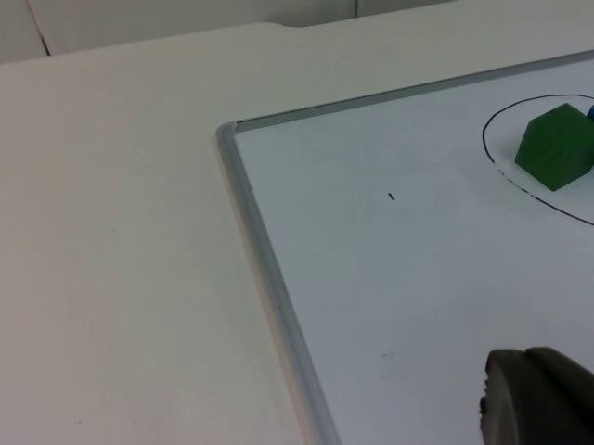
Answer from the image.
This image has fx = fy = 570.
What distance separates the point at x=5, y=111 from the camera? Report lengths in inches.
24.4 inches
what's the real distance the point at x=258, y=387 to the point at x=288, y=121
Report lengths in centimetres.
30.2 centimetres
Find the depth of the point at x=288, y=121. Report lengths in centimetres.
60.4 centimetres
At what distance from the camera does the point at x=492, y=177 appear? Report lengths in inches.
21.5 inches
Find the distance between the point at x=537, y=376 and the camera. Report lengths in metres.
0.102 metres
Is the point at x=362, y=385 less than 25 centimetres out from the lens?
No
